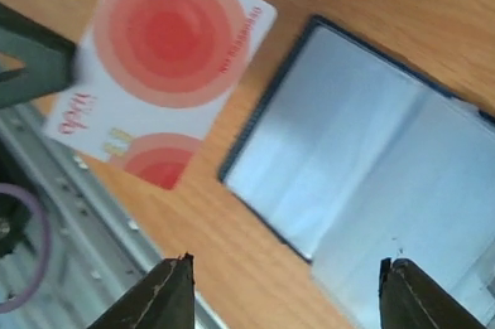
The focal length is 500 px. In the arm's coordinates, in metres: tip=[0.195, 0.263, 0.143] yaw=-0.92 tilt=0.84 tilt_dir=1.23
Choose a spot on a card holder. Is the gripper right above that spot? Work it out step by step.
Card holder: pixel (279, 175)
Where the gripper would land: (442, 253)
Gap right in the image ~ -0.079 m
Gap up in the image ~ 0.034 m
Image right, in the arm's axes = (cos(yaw), sin(yaw)) = (cos(-0.92), sin(-0.92)) = (0.606, -0.796)
Image up, in the arm's axes = (-sin(yaw), cos(yaw)) = (0.796, 0.606)
Move = gap right * image right + gap up * image up = -0.079 * (0.606, -0.796) + 0.034 * (0.796, 0.606) = (-0.021, 0.083) m
New position = tip + move = (0.195, 0.263) + (-0.021, 0.083) = (0.174, 0.346) m
Length of the move = sqrt((-0.021)**2 + 0.083**2) = 0.086 m
Lined up (within 0.02 m)? 0.086 >= 0.02, so no
